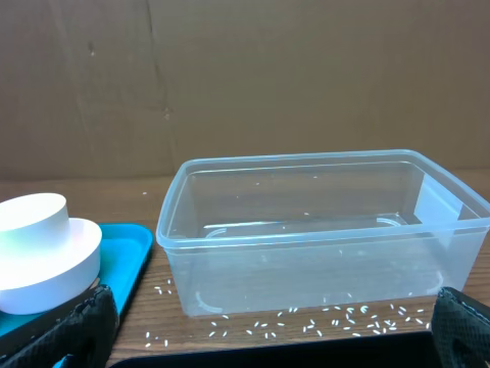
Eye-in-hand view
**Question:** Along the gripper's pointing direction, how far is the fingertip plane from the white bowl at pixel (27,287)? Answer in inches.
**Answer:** The forward distance from the fingertips along the gripper's axis to the white bowl at pixel (27,287) is 6.1 inches.

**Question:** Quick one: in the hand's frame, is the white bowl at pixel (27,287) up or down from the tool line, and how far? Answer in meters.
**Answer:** For the arm to point straight at the white bowl at pixel (27,287), its up/down shift in the tool frame is 0.136 meters down.

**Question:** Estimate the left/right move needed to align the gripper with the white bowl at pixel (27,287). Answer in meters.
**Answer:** The left-right offset of the white bowl at pixel (27,287) with respect to the end effector is 0.221 meters left.

